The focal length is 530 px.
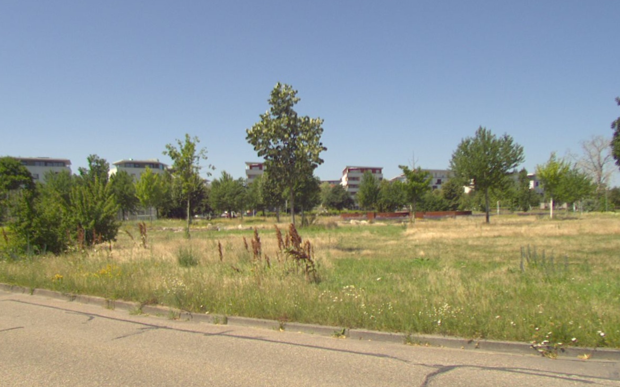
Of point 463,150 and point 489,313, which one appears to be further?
point 463,150

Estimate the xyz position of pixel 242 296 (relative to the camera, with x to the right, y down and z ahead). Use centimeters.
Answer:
(-113, 167, 873)

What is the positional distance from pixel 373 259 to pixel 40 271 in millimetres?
9496

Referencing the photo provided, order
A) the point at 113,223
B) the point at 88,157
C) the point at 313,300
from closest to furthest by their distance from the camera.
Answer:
1. the point at 313,300
2. the point at 113,223
3. the point at 88,157

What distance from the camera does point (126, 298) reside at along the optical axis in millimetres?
9456

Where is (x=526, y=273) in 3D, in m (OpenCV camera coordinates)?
(4.26, 1.56, 11.02)

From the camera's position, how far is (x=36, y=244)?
16.3 meters

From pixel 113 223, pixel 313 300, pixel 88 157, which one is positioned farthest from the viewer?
pixel 88 157

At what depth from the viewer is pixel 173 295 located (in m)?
9.21

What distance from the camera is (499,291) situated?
362 inches

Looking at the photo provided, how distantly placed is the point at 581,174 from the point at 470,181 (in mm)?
39228

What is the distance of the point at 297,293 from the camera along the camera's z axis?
29.6 ft

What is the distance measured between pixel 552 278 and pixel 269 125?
34.5 ft

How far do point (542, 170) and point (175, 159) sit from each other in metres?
41.2

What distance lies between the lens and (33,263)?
14.9 metres

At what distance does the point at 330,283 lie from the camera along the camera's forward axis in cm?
1078

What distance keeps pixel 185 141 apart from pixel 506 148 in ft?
79.9

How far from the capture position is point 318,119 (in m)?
18.7

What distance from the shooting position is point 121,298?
9.59 metres

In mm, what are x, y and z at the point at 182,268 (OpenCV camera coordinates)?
(-3116, 1772, 12609)

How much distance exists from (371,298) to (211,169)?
21557 mm

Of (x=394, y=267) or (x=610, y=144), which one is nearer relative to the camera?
(x=394, y=267)

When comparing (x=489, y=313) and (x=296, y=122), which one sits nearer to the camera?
(x=489, y=313)
